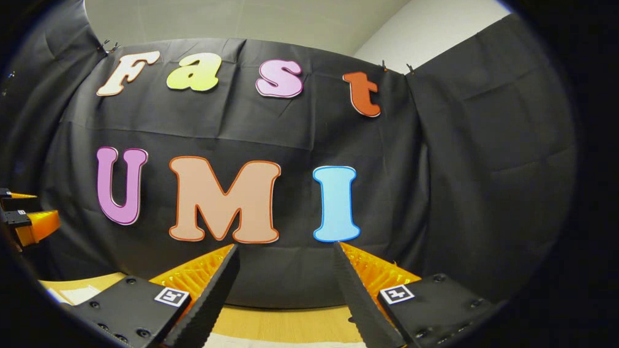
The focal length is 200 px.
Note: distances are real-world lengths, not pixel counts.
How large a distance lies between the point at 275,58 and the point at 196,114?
448 mm

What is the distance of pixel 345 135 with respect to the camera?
740 millimetres

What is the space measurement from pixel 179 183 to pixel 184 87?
40.7cm

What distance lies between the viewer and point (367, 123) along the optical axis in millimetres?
798

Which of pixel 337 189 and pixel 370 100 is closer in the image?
pixel 337 189

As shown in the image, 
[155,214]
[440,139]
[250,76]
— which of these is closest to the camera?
[155,214]

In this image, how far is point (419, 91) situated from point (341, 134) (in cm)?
65.9

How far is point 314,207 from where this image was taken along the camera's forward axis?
0.64 meters

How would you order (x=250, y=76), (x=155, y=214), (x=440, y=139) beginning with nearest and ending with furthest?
(x=155, y=214), (x=250, y=76), (x=440, y=139)

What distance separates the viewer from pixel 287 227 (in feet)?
1.99

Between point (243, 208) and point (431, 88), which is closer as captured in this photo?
point (243, 208)

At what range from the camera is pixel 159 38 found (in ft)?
3.65

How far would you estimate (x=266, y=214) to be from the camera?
1.933ft

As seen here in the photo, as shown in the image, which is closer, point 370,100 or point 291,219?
point 291,219

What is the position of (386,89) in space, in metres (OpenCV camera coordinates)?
(0.421, -0.493, 0.898)

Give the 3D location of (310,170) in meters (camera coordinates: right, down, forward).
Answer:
(0.005, -0.013, 0.662)

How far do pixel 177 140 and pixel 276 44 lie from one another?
0.67 meters

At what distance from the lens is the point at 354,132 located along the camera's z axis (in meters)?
0.76

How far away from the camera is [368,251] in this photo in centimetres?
65.3

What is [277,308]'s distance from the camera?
0.56m

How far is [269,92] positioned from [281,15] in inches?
58.85

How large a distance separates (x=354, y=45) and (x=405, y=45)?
2.593ft

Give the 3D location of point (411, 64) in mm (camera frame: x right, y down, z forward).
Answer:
(807, -903, 1121)
